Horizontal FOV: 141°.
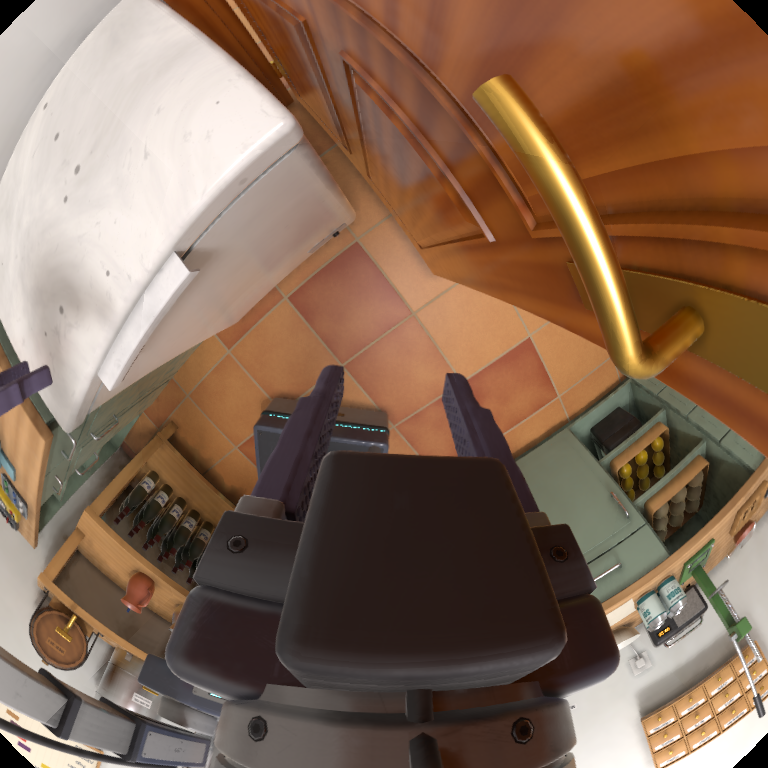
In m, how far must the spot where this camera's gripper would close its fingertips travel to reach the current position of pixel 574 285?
0.16

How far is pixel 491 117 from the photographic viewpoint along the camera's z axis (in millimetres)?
68

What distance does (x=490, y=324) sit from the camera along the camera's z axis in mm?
1136

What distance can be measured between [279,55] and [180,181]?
1.792 feet

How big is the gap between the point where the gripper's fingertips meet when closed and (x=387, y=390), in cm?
107.5

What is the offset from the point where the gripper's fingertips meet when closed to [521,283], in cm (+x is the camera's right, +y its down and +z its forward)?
(14.6, -11.0, 14.1)

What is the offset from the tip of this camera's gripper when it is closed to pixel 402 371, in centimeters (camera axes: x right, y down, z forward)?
(6.6, -4.8, 104.3)

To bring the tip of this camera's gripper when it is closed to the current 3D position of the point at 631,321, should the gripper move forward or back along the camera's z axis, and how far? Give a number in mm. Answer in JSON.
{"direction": "back", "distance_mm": 83}

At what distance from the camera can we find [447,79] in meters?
0.13

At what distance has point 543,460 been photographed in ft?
3.84

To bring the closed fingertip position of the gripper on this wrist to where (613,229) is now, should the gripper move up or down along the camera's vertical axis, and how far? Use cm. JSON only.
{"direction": "up", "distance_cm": 7.5}

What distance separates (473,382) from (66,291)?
1265 mm

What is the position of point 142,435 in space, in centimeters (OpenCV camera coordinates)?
(-133.3, 28.4, 135.1)

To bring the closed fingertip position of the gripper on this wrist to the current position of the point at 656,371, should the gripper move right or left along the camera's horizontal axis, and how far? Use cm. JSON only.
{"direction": "right", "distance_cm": 10.5}

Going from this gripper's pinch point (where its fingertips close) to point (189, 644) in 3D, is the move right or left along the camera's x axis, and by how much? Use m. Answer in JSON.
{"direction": "left", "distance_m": 0.037}

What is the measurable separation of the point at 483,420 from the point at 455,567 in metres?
0.10

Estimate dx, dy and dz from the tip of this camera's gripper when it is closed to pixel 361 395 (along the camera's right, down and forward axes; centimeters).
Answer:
(-9.6, 4.7, 108.3)

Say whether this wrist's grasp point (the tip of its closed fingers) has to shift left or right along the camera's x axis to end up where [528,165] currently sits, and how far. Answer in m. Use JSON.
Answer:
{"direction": "right", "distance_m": 0.039}

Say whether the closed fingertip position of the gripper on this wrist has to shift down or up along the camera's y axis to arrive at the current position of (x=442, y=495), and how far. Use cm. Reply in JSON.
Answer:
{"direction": "down", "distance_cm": 1.6}

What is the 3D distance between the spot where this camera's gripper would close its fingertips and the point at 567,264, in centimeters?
15.2
